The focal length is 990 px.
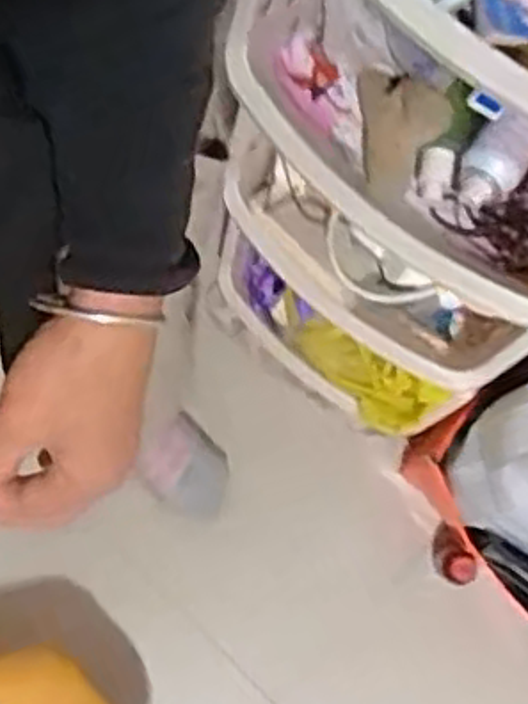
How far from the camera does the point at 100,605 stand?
1220mm

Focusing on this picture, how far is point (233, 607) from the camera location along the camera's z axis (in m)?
1.24

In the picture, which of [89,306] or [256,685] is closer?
[89,306]

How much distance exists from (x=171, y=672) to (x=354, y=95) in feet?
2.48

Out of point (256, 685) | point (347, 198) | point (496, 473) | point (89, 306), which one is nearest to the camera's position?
point (89, 306)

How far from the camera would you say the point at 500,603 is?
117.5 cm

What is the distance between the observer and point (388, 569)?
4.015 ft

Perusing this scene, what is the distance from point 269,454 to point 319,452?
6.5 cm

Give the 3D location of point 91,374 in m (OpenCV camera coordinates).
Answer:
(-0.068, 0.009, 0.388)

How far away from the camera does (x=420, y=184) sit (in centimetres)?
74.4

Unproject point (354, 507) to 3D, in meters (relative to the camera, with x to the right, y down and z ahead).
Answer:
(0.113, 0.197, 1.259)

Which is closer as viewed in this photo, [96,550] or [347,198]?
[347,198]

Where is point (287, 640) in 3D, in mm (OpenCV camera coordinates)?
(27, 356, 1217)

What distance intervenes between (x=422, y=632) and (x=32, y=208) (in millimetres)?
914

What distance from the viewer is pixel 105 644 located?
47.09 inches

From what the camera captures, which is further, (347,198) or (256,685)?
(256,685)

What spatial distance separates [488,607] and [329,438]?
0.920ft

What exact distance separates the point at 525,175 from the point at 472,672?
0.67 metres

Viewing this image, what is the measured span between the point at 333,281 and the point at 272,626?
52.3 centimetres

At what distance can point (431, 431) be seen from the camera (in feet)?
3.90

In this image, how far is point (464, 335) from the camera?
3.202 ft

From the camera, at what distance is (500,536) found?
1.07 meters

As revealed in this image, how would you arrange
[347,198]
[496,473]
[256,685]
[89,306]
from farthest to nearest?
[256,685], [496,473], [347,198], [89,306]
